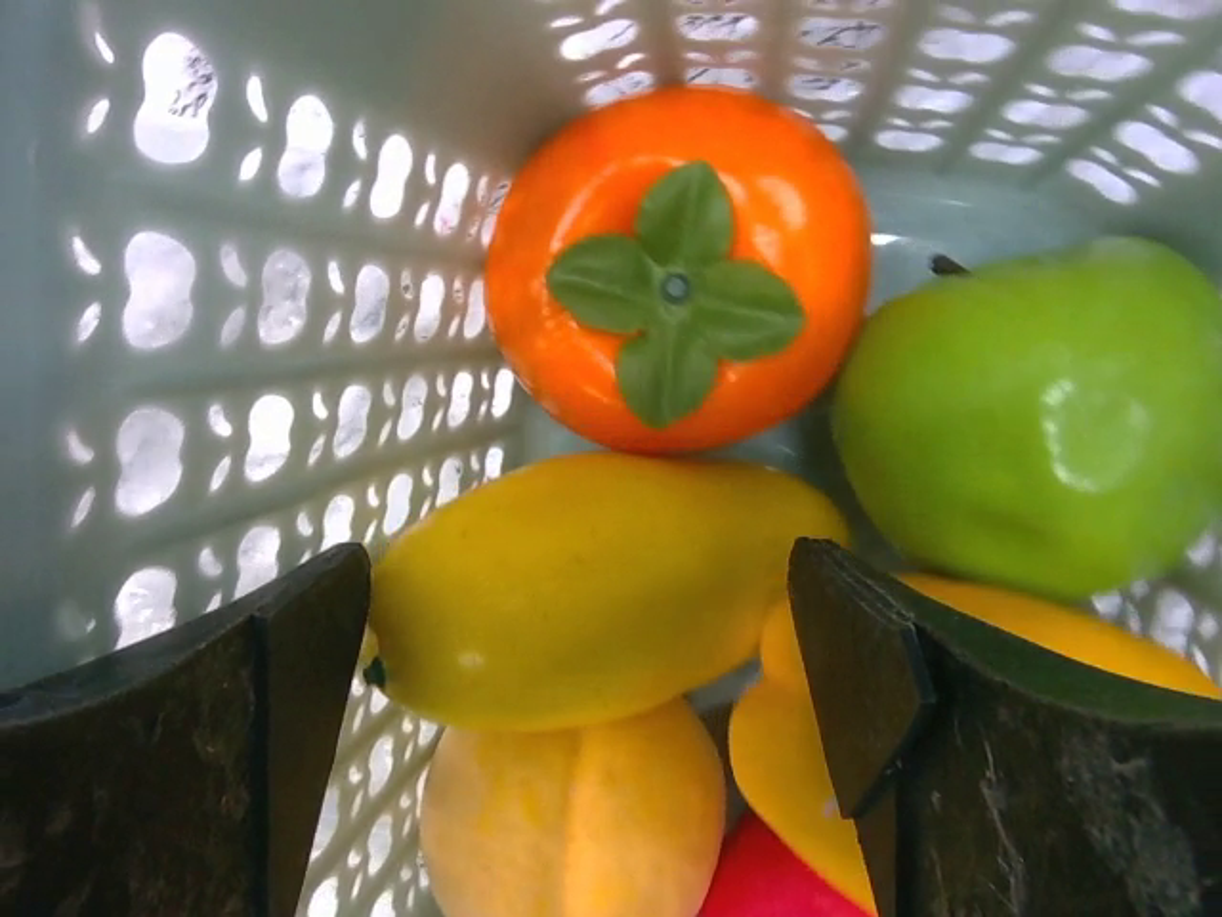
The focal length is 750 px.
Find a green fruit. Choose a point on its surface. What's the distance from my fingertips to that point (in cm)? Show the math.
Where the fingertips would meet: pixel (580, 554), depth ≈ 14.9 cm
Green fruit: pixel (1028, 411), depth ≈ 13.8 cm
Forward = object depth - fingertip depth = 13.8 - 14.9 = -1.1 cm
Right of the fingertips ≈ 8.3 cm
Down from the fingertips ≈ -2.8 cm
Total distance = sqrt(forward^2 + right^2 + down^2) = sqrt((-1.1)^2 + 8.3^2 + (-2.8)^2) = 8.8 cm
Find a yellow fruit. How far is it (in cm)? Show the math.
Location: (587, 587)
Edge pixels: (580, 456), (640, 711)
Apparent size = sqrt((640 - 580)^2 + (711 - 456)^2) = 262 px
True size ≈ 5.5 cm
Distance = focal length * true size / apparent size = 750 * 5.5 / 262 = 15.7 cm
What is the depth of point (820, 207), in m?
0.151
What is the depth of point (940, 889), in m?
0.086
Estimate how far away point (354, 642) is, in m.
0.138
